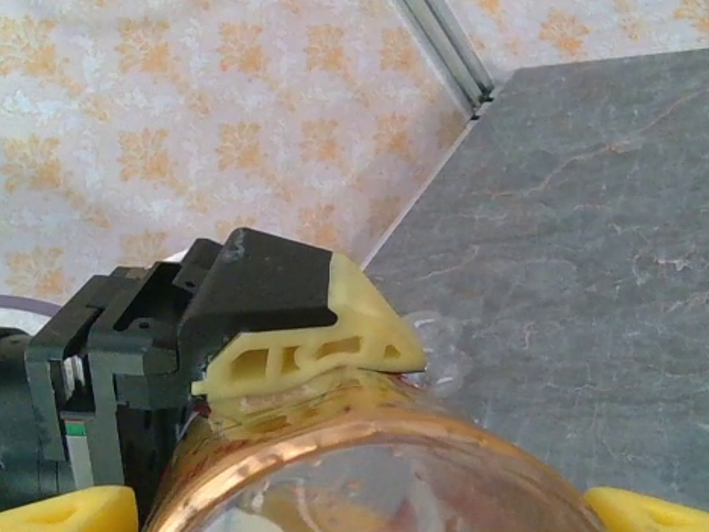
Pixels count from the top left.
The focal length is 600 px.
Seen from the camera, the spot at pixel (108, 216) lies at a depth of 21.7 inches.
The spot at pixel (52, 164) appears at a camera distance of 20.5 inches.
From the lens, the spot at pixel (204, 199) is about 23.6 inches away.
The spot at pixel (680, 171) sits 17.1 inches from the camera.
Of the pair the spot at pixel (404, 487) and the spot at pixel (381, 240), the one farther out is the spot at pixel (381, 240).
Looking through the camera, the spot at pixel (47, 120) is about 20.1 inches away.
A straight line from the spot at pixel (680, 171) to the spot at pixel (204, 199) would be 16.7 inches long.
